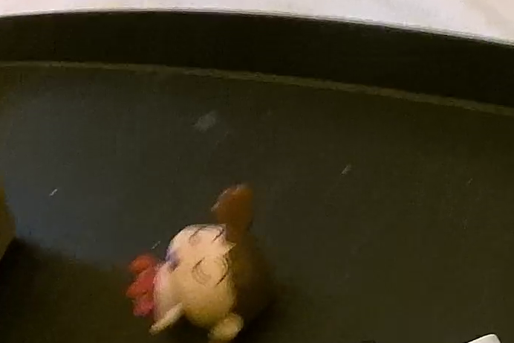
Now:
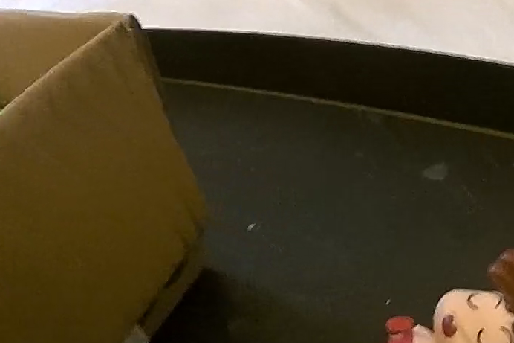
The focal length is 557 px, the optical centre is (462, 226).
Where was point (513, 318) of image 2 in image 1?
[230, 246]
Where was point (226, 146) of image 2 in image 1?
[37, 122]
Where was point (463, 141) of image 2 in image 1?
[233, 89]
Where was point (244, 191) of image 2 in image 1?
[48, 162]
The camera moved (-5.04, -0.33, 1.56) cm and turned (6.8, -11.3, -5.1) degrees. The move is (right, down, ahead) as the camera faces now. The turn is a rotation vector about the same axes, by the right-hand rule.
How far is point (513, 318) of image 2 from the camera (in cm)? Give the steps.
Same point in image 1: (230, 246)
Lens distortion: too large to triangulate
Estimated depth ≈ 13.8 cm
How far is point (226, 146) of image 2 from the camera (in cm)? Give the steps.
Same point in image 1: (37, 122)
Lens distortion: too large to triangulate
Estimated depth ≈ 23.5 cm
